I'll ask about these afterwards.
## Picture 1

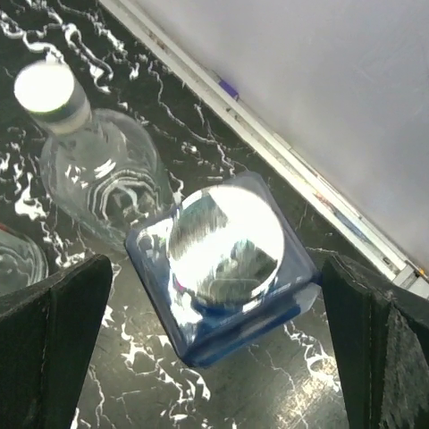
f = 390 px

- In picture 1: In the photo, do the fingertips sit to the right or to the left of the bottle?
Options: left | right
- right
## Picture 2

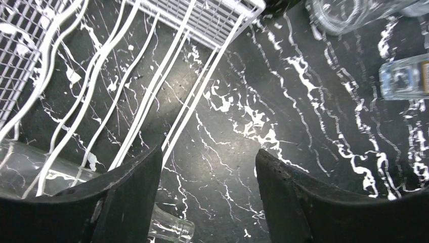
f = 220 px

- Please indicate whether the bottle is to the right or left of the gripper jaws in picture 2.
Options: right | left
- right
